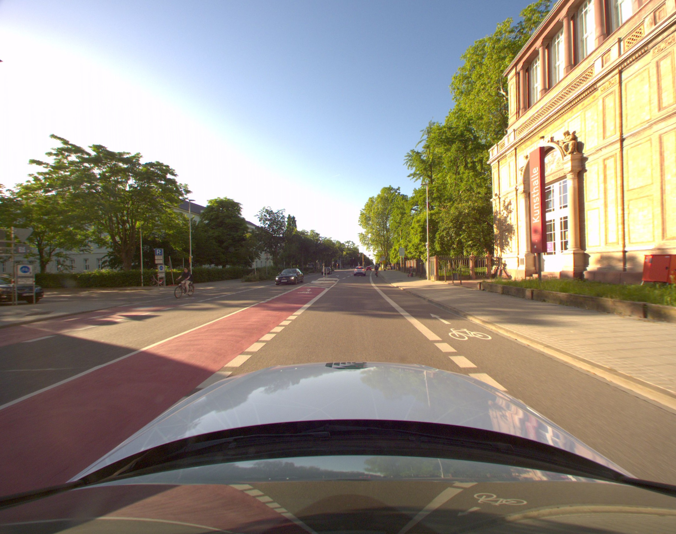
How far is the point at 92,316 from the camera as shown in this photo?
895 centimetres

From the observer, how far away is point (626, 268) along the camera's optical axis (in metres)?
10.7

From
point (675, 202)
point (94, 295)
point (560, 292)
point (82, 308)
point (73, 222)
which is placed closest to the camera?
point (560, 292)

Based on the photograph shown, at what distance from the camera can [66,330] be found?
6.68 meters

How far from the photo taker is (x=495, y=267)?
20.5 meters

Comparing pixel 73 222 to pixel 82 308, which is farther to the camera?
pixel 73 222

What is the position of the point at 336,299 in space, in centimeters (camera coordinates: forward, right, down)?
(1140, -27, 151)

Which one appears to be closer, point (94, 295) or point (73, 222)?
point (94, 295)

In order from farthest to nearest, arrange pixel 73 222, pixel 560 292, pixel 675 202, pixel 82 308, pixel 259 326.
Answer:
pixel 73 222
pixel 82 308
pixel 675 202
pixel 560 292
pixel 259 326

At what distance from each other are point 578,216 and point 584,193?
1083 millimetres

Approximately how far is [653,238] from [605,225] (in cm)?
197

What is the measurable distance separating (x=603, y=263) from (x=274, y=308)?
14774 mm

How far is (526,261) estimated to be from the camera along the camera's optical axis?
16.3 meters

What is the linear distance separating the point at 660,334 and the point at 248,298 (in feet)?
43.0

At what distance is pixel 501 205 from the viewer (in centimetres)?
1985

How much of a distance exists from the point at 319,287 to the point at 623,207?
52.8 ft

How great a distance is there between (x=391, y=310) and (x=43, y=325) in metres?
10.5

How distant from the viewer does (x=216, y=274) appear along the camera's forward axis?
30933mm

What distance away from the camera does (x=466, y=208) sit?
21856 millimetres

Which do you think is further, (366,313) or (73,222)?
(73,222)

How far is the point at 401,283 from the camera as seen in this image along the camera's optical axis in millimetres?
19786

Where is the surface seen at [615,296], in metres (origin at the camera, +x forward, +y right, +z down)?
(6.63, 7.13, 0.81)

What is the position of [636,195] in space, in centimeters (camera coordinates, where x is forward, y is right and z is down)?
(1034, 1199, -284)
